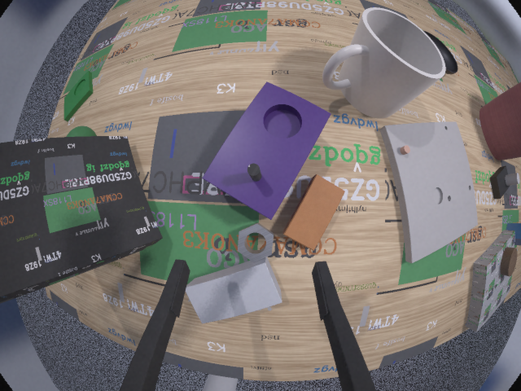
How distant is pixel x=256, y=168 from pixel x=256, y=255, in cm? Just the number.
9.0
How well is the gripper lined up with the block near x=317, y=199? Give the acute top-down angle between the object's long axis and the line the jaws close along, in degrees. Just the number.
61
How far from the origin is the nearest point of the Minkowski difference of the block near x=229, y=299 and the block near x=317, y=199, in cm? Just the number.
2.8
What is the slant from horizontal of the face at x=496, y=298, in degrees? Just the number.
0
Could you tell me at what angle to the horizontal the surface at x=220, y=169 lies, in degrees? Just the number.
0
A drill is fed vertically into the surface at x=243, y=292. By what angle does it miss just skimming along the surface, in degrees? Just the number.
90
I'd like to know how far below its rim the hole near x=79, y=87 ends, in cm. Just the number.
0.4
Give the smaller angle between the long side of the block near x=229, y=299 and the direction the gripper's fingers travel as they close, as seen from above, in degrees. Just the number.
22
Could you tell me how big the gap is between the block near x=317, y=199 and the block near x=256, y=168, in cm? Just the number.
1.6
